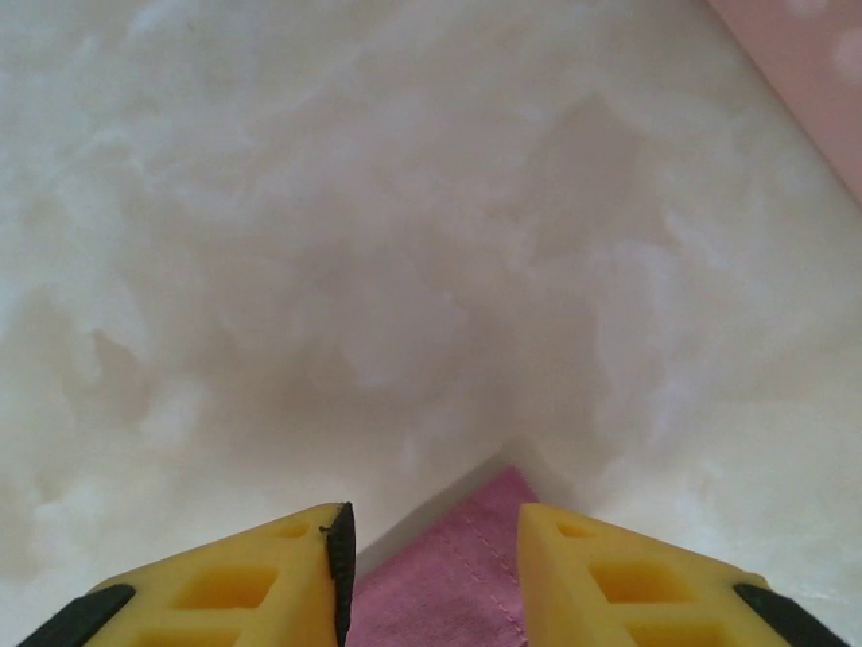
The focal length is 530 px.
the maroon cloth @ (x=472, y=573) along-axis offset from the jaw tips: 0.010 metres.
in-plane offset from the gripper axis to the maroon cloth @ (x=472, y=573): Right: 0.008 metres, down: 0.023 metres.
